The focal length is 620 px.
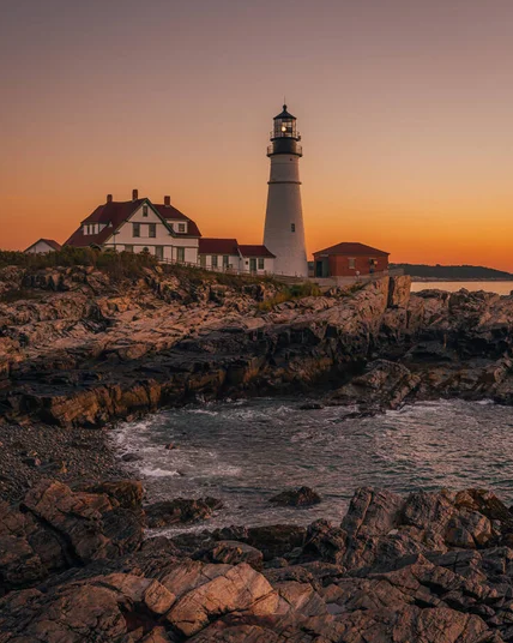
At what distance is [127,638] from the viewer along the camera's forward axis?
10.5m

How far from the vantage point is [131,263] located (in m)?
58.9

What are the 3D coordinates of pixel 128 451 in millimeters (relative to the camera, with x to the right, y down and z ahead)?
(-6107, 6217, 29475)

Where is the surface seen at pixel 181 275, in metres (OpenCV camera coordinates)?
(-7.37, -4.54, 60.62)

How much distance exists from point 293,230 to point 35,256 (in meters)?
29.9

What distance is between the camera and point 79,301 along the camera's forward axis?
163ft

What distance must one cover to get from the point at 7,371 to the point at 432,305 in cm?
3984

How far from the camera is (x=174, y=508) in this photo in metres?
21.8

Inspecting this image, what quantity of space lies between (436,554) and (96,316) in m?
38.2

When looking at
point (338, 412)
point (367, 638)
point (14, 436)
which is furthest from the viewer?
point (338, 412)

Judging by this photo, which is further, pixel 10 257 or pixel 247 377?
pixel 10 257

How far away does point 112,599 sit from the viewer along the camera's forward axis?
450 inches

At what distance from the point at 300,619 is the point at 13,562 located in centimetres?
754

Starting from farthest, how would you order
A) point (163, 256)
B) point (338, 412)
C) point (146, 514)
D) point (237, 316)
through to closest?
point (163, 256)
point (237, 316)
point (338, 412)
point (146, 514)

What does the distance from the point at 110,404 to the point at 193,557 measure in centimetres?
2177

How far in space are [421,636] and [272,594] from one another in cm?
284

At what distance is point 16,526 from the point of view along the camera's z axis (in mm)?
16791

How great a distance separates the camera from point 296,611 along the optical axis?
11.7 metres

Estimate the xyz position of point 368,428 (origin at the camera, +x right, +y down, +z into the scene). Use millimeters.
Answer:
(6227, 5960, 34476)

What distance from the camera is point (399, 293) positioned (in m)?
59.9

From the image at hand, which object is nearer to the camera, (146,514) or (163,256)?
(146,514)

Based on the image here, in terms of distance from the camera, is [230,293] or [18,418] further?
[230,293]

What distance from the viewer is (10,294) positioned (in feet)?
163
